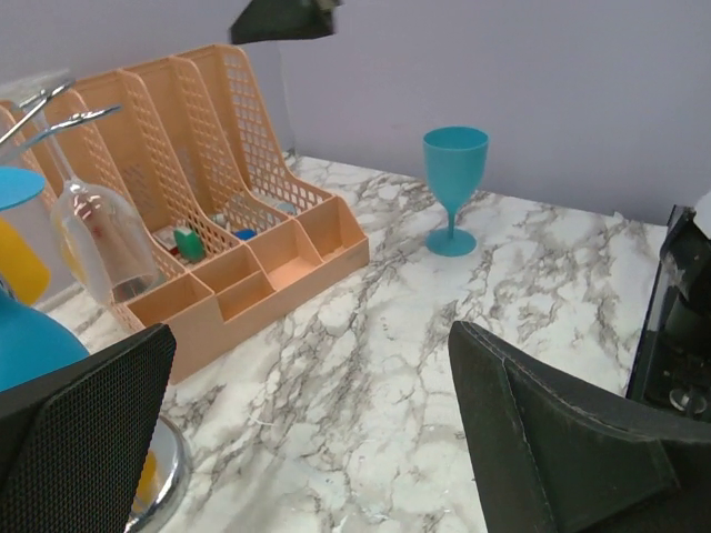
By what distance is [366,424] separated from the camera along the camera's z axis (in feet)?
1.60

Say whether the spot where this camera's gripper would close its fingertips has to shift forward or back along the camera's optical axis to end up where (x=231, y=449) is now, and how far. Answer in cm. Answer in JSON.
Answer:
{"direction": "forward", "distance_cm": 32.3}

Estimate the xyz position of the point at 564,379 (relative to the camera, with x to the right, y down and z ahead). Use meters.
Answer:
(0.042, 0.023, 0.098)

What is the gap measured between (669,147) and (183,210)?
28.82 inches

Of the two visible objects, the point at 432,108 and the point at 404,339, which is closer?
the point at 404,339

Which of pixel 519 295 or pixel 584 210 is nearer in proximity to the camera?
pixel 519 295

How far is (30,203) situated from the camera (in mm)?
649

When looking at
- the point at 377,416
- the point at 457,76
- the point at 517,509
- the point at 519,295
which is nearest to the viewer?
the point at 517,509

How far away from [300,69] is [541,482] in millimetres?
1017

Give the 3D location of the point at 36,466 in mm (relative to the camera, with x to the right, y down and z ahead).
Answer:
(-53, 34, 77)

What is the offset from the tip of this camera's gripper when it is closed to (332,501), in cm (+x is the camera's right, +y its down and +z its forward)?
(-0.6, 18.9, 27.6)

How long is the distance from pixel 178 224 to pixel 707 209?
0.70 metres

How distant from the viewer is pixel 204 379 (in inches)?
21.57

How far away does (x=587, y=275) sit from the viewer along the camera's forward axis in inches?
25.64

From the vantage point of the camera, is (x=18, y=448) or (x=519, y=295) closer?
(x=18, y=448)

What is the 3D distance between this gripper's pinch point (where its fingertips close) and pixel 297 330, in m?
0.47

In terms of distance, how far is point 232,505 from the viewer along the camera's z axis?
42.5 cm

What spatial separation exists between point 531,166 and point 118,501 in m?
0.85

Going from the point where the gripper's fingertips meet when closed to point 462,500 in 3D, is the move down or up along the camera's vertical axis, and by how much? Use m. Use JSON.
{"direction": "down", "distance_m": 0.183}

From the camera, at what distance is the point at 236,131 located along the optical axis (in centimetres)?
81.3

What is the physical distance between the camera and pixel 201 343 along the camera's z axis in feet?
1.80

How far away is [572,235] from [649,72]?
24.4 cm

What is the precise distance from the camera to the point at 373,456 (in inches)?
17.99

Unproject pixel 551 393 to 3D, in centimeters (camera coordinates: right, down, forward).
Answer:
(3.6, 2.3, 8.9)

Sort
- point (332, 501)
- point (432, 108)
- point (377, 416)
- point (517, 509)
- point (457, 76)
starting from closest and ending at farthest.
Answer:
point (517, 509) < point (332, 501) < point (377, 416) < point (457, 76) < point (432, 108)

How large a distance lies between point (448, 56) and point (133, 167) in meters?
0.54

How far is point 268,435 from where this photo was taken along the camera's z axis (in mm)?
482
